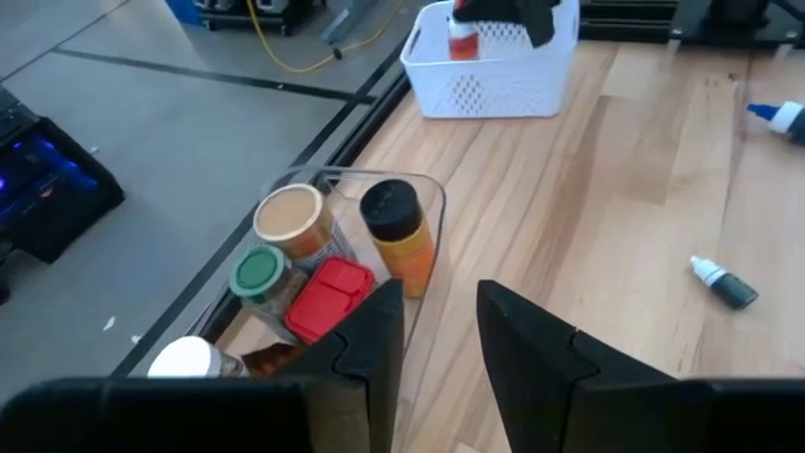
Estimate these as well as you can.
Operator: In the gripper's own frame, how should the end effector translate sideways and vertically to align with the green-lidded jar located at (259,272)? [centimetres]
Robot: left by 11.6, then down by 7.4
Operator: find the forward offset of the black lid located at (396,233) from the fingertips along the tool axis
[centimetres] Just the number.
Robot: 18.4
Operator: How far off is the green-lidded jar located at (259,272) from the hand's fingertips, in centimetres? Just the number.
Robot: 21.8
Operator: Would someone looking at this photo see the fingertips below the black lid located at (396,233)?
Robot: yes
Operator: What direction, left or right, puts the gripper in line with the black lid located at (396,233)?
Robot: left
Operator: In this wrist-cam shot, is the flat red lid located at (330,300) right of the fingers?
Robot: no
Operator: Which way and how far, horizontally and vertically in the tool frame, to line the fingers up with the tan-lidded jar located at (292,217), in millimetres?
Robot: left by 99, then down by 43
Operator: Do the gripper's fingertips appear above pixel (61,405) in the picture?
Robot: yes
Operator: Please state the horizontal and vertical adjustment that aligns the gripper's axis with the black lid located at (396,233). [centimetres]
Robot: left by 1.7, then down by 4.9
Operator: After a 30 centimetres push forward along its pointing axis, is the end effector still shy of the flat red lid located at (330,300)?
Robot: no
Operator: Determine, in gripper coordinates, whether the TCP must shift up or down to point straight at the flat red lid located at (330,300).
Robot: down
